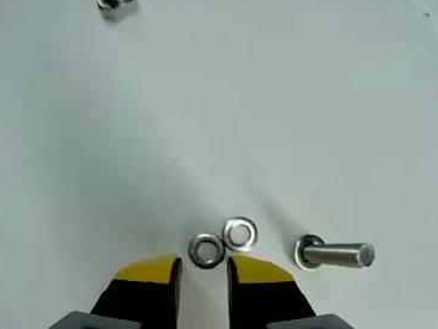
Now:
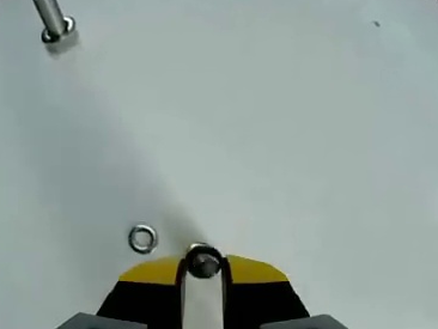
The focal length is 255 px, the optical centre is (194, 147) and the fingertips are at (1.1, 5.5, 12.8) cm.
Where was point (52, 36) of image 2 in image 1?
[110, 2]
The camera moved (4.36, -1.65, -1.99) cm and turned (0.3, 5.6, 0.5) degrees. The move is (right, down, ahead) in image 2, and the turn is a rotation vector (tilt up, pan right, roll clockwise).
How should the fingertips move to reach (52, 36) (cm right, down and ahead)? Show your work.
Same point in image 1: (110, 2)
Lens distortion: large, but it has little effect on this depth
Without the rotation = (110, 2) rotated by (-0.3, -5.6, -0.5) degrees = (80, -1)
Disparity in y = -1 - 36 = -37 px
Pixels from centre = -1 - 147 = -148 px
Depth = (focal length * move down - pixels from centre * move ahead) / disparity = (255 * (-1.65) - (-148) * (-1.99)) / (-37) = (-420.75 - 294.52) / (-37) = -715.27 / (-37) = 19.3 cm
Right of the camera: about -13.3 cm
Down from the camera: about -10.3 cm
Offset = (right, down, depth) - fingertips = (-13.3, -10.3, 19.3) - (1.1, 5.5, 12.8) = (-14.4, -15.8, 6.5) cm
Would closing now pinch that exact spot? no
